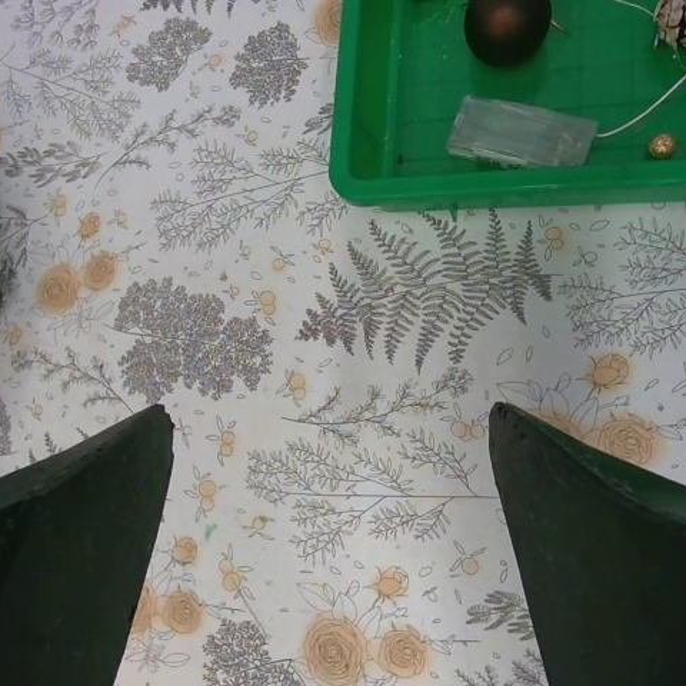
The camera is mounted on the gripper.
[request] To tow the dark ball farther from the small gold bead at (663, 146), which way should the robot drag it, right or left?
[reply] left
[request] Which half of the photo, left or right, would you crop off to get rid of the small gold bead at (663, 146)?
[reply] right
